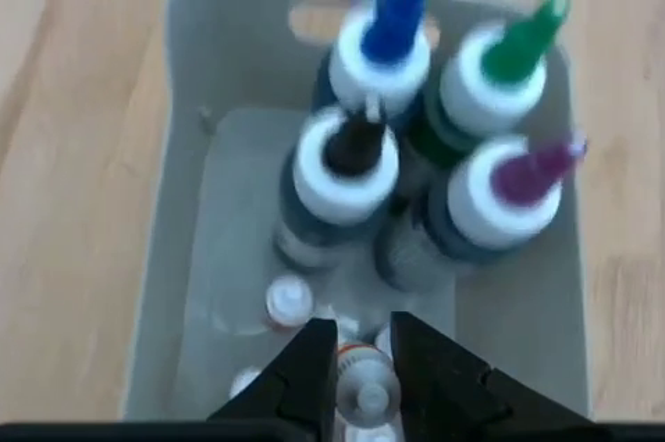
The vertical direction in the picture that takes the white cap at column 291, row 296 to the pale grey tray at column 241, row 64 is up.
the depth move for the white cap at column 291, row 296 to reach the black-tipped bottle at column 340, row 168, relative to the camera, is closer
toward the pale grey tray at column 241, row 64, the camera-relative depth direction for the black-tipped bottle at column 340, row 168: farther
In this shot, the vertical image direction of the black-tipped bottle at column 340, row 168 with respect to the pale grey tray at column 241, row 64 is down.
